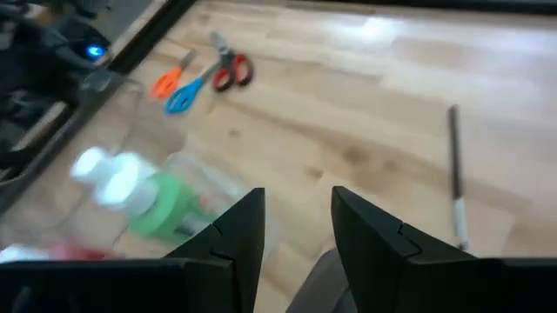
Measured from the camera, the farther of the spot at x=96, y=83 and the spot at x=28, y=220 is the spot at x=96, y=83.
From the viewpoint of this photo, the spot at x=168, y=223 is 0.207 m away.
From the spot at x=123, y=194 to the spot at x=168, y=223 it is 0.037 m.
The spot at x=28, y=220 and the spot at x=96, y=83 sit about 0.293 m from each other.
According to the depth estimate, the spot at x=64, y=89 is 0.553 m from the camera.
